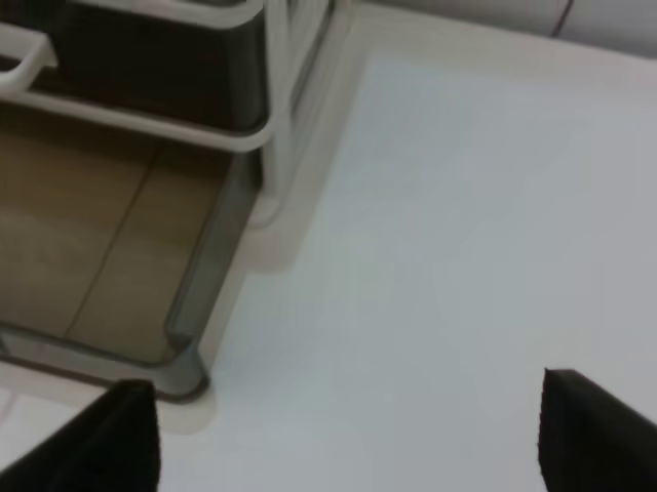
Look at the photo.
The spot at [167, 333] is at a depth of 33.0 cm.
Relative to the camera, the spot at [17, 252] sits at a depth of 44.2 cm.
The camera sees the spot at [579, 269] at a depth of 45.7 cm.
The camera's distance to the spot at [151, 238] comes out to 44.7 cm.
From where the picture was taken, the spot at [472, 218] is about 47.5 cm away.
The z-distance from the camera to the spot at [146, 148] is 48.2 cm.
